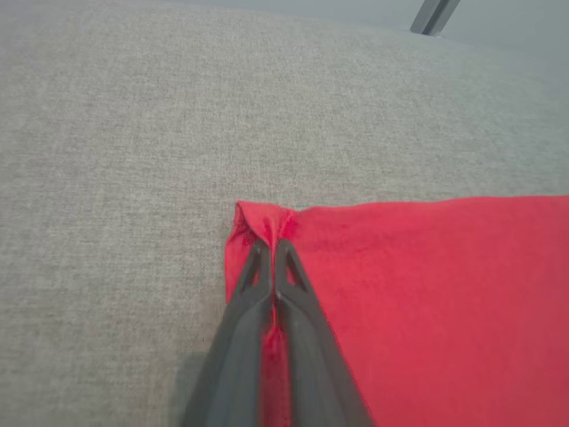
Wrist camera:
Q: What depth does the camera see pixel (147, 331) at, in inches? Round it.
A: 3 inches
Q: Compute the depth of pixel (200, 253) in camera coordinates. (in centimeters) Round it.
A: 10 centimeters
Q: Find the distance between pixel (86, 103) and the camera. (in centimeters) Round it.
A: 13 centimeters
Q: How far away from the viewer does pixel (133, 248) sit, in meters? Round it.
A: 0.10 meters
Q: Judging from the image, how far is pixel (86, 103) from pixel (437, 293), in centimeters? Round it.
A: 17 centimeters
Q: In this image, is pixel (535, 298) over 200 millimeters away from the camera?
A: No
